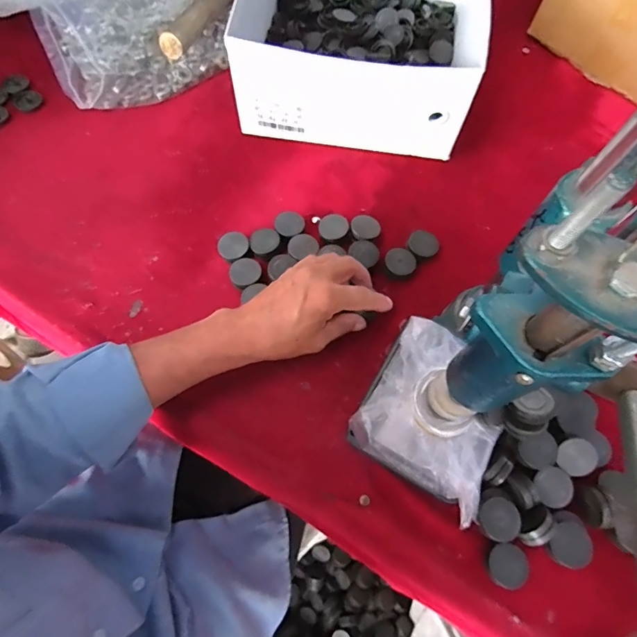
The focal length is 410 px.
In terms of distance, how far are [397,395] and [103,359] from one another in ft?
0.827

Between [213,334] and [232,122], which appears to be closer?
[213,334]

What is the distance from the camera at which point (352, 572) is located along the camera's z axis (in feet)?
2.333

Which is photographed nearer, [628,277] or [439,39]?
[628,277]

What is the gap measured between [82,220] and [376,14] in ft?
1.581

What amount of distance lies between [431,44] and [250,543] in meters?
0.688

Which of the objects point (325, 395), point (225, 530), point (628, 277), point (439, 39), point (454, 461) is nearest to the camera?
point (628, 277)

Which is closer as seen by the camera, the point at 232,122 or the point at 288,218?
the point at 288,218

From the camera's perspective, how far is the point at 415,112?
0.460 meters

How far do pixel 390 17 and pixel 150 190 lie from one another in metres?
0.412

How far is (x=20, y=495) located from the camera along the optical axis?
12.48 inches

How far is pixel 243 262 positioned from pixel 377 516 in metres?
0.279

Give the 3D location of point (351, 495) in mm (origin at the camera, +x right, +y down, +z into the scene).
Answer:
(29, 158, 366)

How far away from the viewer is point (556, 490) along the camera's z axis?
0.350m

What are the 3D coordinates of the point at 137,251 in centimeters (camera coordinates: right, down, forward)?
(-20.4, -7.5, 46.0)

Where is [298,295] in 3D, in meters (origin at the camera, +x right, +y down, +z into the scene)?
(-0.017, -0.020, 0.355)

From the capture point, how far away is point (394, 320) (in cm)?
42.5

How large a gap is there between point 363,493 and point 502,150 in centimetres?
44.0

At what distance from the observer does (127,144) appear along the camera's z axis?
513mm

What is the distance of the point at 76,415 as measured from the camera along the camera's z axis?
32.2cm

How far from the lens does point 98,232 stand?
465mm

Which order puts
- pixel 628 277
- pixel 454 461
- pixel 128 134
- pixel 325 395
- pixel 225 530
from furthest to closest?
pixel 128 134, pixel 225 530, pixel 325 395, pixel 454 461, pixel 628 277

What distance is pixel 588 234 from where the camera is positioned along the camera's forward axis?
6.27 inches
